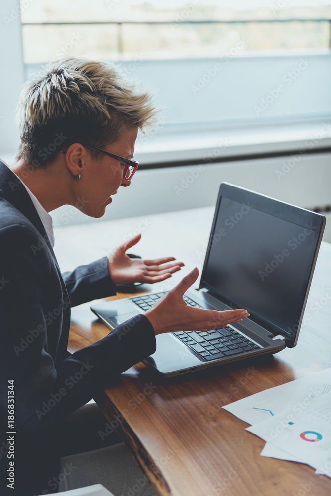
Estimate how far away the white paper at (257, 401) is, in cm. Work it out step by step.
Endpoints: (224, 409), (299, 380)
True span ≈ 14.0 cm
Apparent span = √((299 − 224)² + (409 − 380)²) = 80 px
Focal length ≈ 480 px
Depth = focal length × true span ÷ apparent span = 480 × 14.0 ÷ 80 = 84.0 cm
